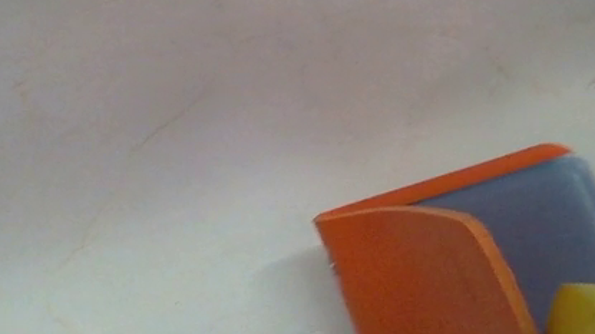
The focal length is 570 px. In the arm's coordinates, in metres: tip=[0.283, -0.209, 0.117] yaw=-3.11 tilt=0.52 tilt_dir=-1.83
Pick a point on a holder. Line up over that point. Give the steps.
Holder: pixel (446, 330)
Where the gripper would land: (213, 222)
Error right in the picture ≈ 0.045 m
Error up in the picture ≈ -0.012 m
Picture right, in the arm's axes = (cos(yaw), sin(yaw)) = (cos(-3.11), sin(-3.11)) = (-1.000, -0.032)
Picture up, in the arm's axes = (-sin(yaw), cos(yaw)) = (0.032, -1.000)
Move = error right × picture right + error up × picture up = 0.045 × (-1.000, -0.032) + (-0.012) × (0.032, -1.000) = (-0.045, 0.011) m
New position = tip + move = (0.283, -0.209) + (-0.045, 0.011) = (0.238, -0.198) m
Distance to move = √((-0.045)² + 0.011²) = 0.046 m
Lined up before moving (within 0.02 m)? 0.046 ≥ 0.02, so no
